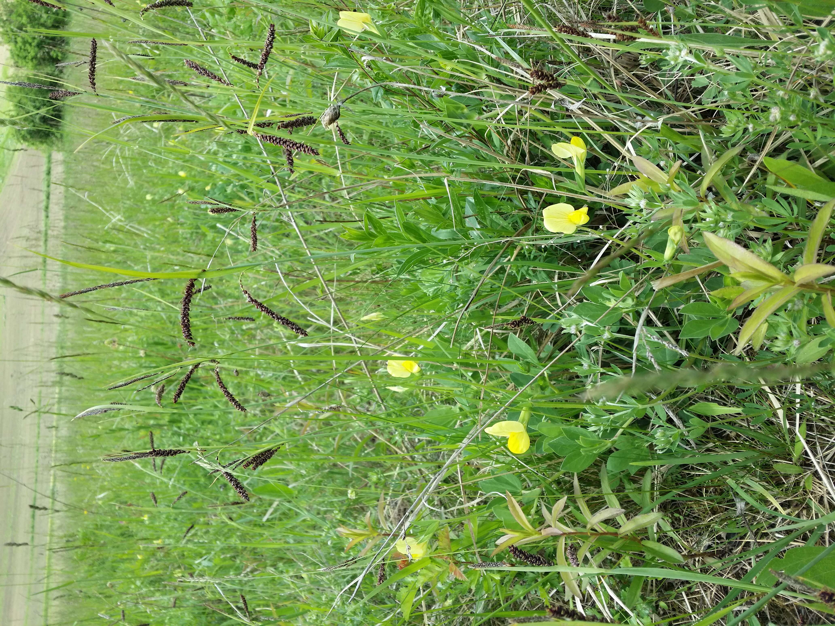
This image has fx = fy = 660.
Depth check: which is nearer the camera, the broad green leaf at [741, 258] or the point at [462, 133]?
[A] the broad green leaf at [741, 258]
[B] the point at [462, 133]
[A]

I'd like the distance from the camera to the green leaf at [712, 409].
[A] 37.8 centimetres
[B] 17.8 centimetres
[A]

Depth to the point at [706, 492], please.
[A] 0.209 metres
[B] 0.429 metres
[B]

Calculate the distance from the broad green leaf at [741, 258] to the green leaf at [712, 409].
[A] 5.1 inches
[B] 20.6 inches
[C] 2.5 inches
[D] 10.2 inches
[A]

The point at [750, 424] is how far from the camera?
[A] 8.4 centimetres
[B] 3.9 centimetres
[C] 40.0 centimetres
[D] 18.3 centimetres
[C]

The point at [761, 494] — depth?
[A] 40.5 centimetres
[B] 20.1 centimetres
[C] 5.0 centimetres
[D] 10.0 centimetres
[A]

